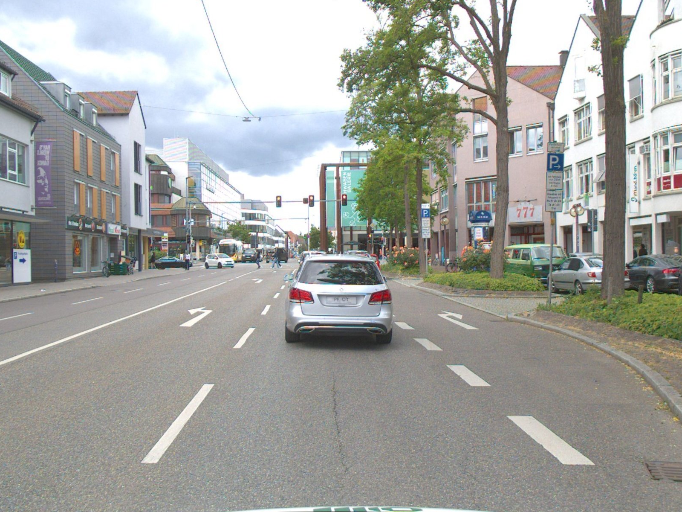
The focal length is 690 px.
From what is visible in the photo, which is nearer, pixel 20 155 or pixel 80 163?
pixel 20 155

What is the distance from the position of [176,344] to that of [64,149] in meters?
30.4

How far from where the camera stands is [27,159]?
33649 millimetres

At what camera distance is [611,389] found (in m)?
7.83

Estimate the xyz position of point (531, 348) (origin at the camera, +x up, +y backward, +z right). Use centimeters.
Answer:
(-141, -1111, 306)

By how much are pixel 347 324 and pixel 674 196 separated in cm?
2798

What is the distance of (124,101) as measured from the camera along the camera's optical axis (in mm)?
53709

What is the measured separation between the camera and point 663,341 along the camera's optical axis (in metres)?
10.5

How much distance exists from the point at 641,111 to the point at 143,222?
124 feet

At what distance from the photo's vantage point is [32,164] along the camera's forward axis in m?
33.9

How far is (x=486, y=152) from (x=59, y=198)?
38.4 m

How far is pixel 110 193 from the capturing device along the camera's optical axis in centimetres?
4655

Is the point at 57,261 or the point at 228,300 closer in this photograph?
the point at 228,300

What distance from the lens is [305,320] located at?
10.7 meters

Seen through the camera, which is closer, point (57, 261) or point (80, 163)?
point (57, 261)

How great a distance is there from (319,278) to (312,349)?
1120 mm

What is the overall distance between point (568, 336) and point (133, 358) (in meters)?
7.72

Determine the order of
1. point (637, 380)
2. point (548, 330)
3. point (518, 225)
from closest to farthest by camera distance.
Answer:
point (637, 380)
point (548, 330)
point (518, 225)

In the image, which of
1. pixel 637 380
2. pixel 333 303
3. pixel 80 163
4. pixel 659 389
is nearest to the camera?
pixel 659 389

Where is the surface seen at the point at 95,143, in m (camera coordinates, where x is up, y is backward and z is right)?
(6.81, -43.32, -15.54)

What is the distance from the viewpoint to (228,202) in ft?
211

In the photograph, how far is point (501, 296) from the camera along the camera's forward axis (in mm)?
24159

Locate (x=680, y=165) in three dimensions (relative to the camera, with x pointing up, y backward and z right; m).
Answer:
(4.14, -33.37, 16.36)
